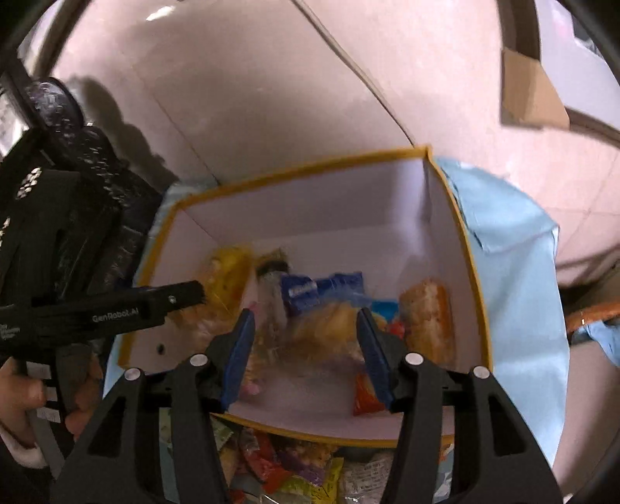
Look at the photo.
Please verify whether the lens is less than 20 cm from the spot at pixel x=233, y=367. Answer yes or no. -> yes
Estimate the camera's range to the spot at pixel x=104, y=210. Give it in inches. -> It's roughly 13.9 in from the lens.
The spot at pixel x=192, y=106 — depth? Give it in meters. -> About 0.269 m from the camera.
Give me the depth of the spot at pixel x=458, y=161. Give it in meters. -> Somewhere near 0.272 m.
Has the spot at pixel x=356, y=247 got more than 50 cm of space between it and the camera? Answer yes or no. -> no
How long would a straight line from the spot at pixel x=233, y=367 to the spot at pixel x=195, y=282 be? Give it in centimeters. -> Best guess: 11.2 cm.
